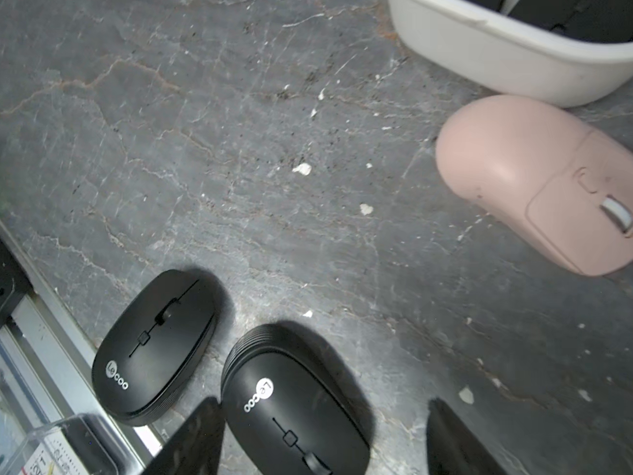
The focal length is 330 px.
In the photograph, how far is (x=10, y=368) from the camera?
0.882 feet

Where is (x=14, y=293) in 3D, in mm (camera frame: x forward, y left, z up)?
(273, 243, -41)

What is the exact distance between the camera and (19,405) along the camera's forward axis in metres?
0.26

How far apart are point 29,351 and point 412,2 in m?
0.36

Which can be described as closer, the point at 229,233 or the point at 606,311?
the point at 606,311

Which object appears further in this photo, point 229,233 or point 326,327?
point 229,233

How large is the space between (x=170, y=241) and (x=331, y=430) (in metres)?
0.16

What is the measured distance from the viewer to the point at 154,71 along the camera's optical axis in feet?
0.90

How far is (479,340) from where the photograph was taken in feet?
0.59

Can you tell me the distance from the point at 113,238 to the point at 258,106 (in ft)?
0.49

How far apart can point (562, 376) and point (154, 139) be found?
30.9cm

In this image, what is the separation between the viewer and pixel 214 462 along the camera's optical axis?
0.09 m

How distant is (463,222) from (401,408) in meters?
0.10

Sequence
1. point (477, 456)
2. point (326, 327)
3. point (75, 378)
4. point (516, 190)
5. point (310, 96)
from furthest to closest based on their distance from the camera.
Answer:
1. point (75, 378)
2. point (310, 96)
3. point (326, 327)
4. point (516, 190)
5. point (477, 456)

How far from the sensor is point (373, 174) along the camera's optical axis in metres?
0.21

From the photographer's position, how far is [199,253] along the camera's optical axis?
9.36 inches

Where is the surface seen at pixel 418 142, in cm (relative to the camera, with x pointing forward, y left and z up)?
(20.3, -6.5, 5.6)

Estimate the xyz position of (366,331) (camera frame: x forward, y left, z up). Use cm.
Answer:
(19.7, -3.0, -5.2)

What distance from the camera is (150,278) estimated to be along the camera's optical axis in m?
0.25

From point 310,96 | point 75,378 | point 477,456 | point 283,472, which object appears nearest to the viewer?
point 477,456

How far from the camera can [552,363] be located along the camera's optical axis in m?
0.17

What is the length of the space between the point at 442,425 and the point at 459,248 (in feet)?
0.40

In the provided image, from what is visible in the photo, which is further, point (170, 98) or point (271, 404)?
point (170, 98)
